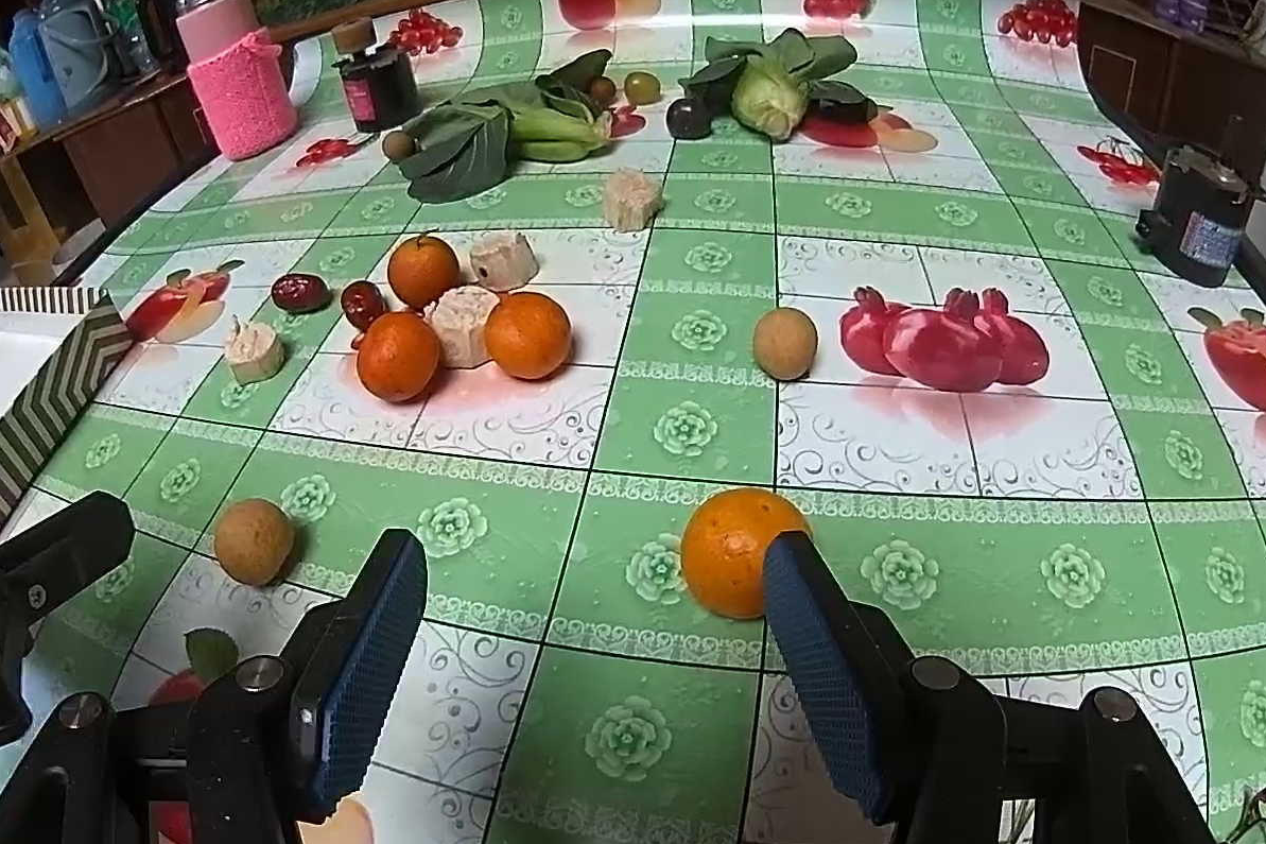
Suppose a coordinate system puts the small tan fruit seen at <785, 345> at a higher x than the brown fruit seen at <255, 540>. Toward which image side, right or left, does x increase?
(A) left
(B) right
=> (B) right
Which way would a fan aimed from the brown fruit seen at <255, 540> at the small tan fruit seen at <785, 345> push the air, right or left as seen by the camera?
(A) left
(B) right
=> (B) right
